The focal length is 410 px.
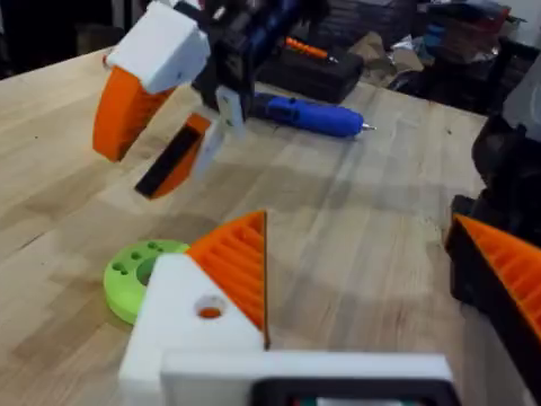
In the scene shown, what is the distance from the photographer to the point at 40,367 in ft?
0.93

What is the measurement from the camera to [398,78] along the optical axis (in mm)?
1603

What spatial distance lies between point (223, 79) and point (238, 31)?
0.117 ft

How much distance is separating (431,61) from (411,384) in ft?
6.33

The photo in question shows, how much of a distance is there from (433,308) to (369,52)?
1.37 meters

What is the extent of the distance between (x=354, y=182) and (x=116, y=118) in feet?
1.26

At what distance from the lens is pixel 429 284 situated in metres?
0.42

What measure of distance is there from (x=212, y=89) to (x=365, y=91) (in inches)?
25.02

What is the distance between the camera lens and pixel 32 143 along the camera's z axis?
51.1 cm

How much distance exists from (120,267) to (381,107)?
2.114ft

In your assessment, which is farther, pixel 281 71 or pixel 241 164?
pixel 281 71

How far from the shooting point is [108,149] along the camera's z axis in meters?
0.26

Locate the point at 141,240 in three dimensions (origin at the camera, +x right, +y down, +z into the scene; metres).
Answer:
(-0.128, 0.037, 0.404)

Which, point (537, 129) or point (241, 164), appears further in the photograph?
point (241, 164)

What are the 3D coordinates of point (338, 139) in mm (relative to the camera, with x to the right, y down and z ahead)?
(111, -104, 676)

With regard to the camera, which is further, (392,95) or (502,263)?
(392,95)

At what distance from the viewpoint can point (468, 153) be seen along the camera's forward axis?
28.26 inches

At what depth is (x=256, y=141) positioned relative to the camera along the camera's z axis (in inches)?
24.29

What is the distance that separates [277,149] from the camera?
609 millimetres

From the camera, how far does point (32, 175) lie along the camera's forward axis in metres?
0.46

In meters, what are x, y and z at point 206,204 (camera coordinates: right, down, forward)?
(-0.073, 0.002, 0.468)

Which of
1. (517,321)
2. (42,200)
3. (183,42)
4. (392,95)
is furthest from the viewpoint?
(392,95)

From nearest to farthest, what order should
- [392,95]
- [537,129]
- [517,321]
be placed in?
[517,321] < [537,129] < [392,95]
